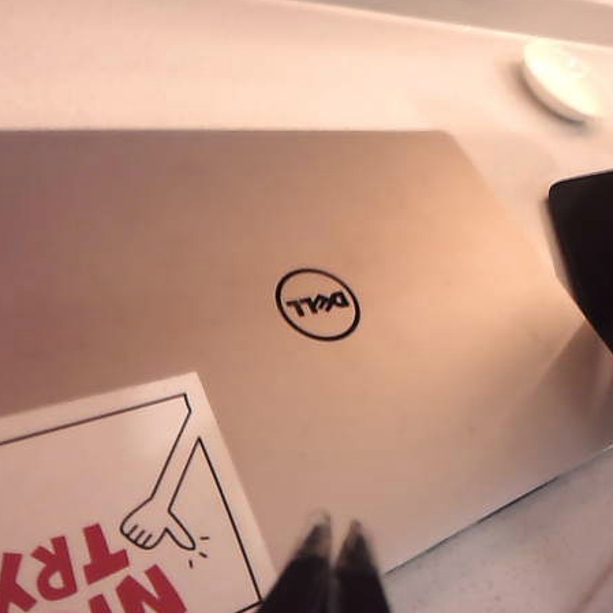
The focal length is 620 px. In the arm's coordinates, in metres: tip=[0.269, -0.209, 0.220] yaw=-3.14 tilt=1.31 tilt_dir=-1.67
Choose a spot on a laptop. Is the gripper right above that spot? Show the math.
Laptop: pixel (402, 370)
Spot straight below the gripper: below the image
Gap right in the image ≈ 0.058 m
Gap up in the image ≈ 0.135 m
Image right, in the arm's axes = (cos(yaw), sin(yaw)) = (cos(-3.14), sin(-3.14)) = (-1.000, -0.002)
Image up, in the arm's axes = (-sin(yaw), cos(yaw)) = (0.002, -1.000)
Move = gap right * image right + gap up * image up = 0.058 * (-1.000, -0.002) + 0.135 * (0.002, -1.000) = (-0.058, -0.135) m
Goal = tip + move = (0.269, -0.209) + (-0.058, -0.135) = (0.211, -0.344) m
Distance to move = sqrt((-0.058)^2 + (-0.135)^2) = 0.147 m
Lined up (within 0.02 m)? 0.147 >= 0.02, so no
